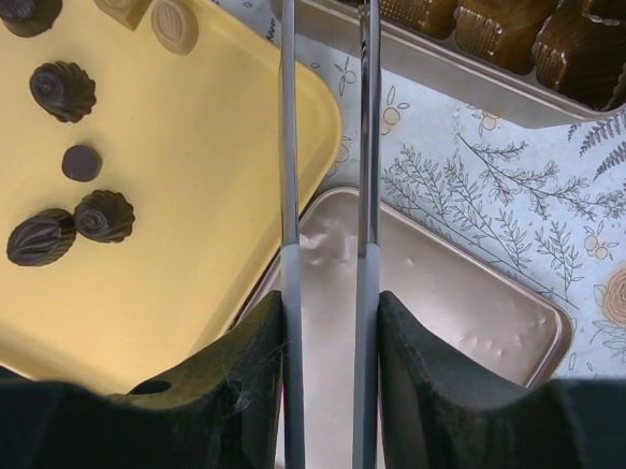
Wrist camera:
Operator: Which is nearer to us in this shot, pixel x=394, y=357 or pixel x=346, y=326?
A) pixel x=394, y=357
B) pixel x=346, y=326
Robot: A
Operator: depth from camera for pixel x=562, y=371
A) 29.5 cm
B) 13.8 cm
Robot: A
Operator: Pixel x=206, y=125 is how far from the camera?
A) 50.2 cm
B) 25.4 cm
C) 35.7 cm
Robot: B
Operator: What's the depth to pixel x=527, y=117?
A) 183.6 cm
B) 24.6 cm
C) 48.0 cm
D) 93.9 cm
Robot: B
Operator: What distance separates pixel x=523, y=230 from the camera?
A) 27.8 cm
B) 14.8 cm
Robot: A
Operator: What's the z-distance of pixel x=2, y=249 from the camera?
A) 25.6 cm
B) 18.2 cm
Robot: A
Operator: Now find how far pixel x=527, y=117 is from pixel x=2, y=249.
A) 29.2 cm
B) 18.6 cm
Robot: A
